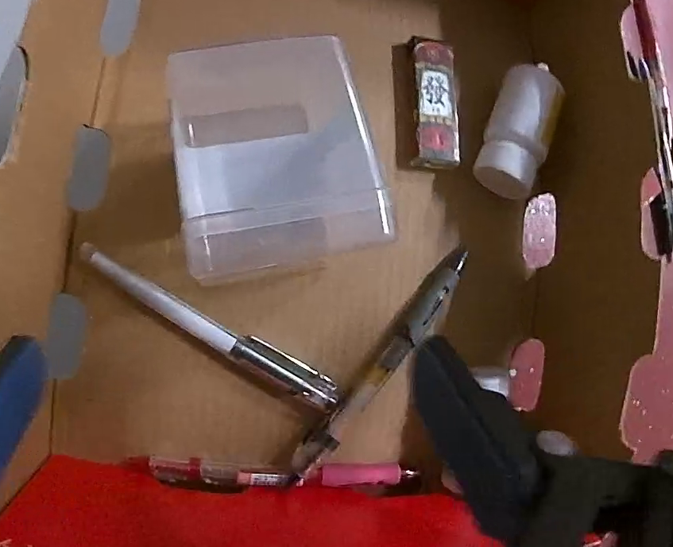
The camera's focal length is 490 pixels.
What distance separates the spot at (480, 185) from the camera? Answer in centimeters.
25.0 cm
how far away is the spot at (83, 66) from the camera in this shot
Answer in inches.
6.6 in
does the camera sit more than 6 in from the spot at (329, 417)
yes
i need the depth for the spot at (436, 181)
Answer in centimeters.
24.2 cm
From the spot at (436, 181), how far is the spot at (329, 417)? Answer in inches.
4.9 in
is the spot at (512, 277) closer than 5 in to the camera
no
